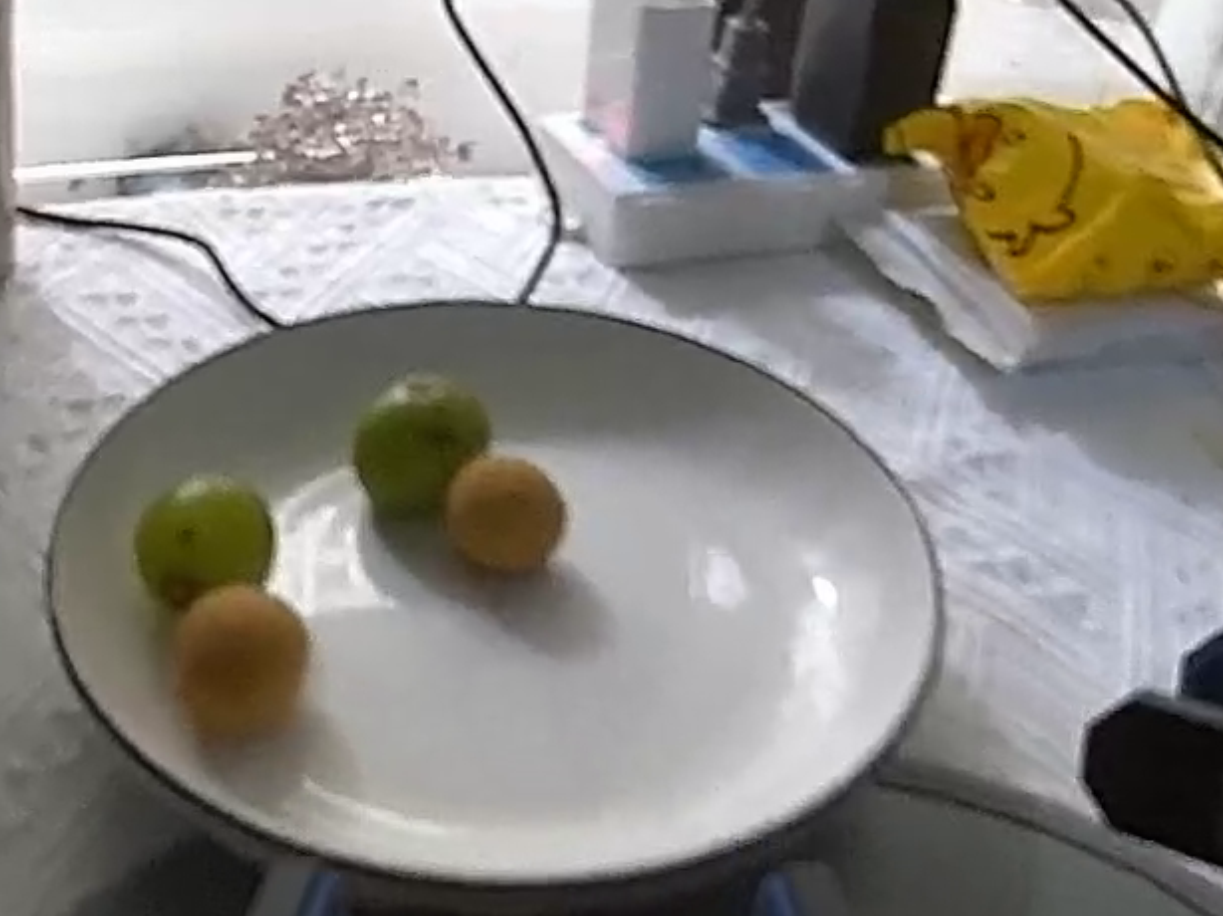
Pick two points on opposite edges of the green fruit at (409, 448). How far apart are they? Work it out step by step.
True size ≈ 3.2 cm
Edges: (370, 499), (460, 385)
Size in pixels = √((460 - 370)² + (499 - 385)²) = 145 px
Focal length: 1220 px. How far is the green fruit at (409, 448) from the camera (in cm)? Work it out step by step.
Distance = focal length · true size / size in pixels = 1220 · 3.2 / 145 = 26.9 cm
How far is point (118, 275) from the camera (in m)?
0.359
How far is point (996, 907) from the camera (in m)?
0.218
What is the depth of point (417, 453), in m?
0.262
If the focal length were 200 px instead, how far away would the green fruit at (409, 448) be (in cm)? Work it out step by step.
Distance = focal length · true size / size in pixels = 200 · 3.2 / 145 = 4.4 cm
